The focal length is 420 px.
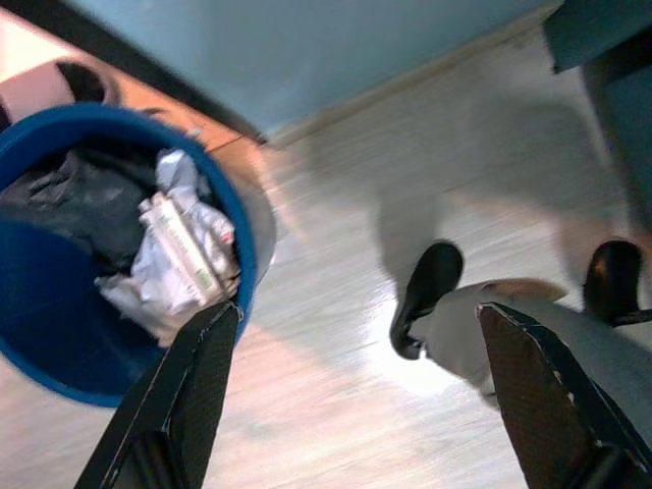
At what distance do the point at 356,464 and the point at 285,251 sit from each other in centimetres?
36.1

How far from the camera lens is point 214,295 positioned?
49.6 centimetres

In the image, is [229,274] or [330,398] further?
[330,398]

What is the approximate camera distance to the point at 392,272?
25.30 inches

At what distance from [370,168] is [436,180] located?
101 millimetres

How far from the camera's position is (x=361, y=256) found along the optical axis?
64.3cm

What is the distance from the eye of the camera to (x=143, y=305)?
54.3cm

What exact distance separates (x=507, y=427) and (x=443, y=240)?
555 mm

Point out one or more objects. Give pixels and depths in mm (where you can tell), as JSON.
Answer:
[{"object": "blue bin", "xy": [61, 356]}, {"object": "pale wood floor", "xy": [336, 266], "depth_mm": 646}]

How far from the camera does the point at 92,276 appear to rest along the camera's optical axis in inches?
22.45

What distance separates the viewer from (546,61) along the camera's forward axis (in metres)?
0.604

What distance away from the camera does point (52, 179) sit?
407mm

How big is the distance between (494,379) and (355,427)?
0.615m

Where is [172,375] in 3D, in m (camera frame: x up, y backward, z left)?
(-0.024, -0.076, 0.028)

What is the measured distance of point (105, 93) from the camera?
58.0 centimetres

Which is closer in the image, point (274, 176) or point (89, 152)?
point (89, 152)

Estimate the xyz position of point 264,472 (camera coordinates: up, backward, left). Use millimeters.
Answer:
(-373, -679, 105)

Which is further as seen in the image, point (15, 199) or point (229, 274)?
point (229, 274)
